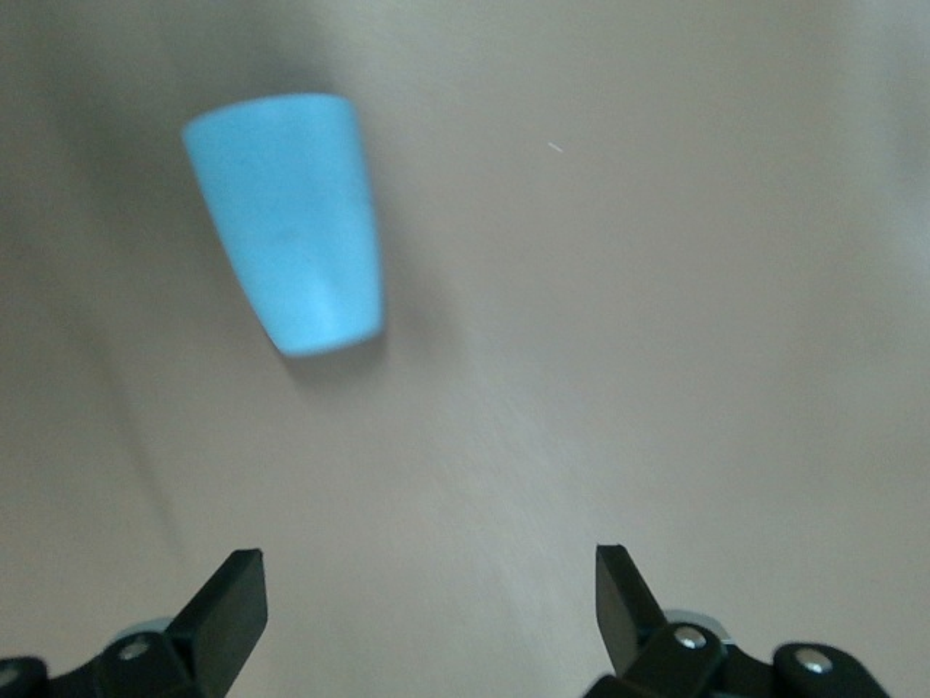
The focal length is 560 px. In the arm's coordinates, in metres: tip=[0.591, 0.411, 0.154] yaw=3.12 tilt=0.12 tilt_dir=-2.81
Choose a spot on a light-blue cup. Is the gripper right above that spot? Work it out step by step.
Light-blue cup: pixel (279, 160)
Spot straight below the gripper: (415, 437)
Offset right in the picture ~ -0.055 m
Offset up in the picture ~ 0.135 m
Picture right, in the arm's axes = (cos(yaw), sin(yaw)) = (cos(3.12), sin(3.12)) = (-1.000, 0.022)
Picture up, in the arm's axes = (-sin(yaw), cos(yaw)) = (-0.022, -1.000)
Move = offset right * picture right + offset up * picture up = -0.055 * (-1.000, 0.022) + 0.135 * (-0.022, -1.000) = (0.052, -0.136) m
New position = tip + move = (0.591, 0.411) + (0.052, -0.136) = (0.643, 0.275) m
Length of the move = sqrt(0.052**2 + (-0.136)**2) = 0.146 m
Lined up (within 0.02 m)? 0.146 >= 0.02, so no
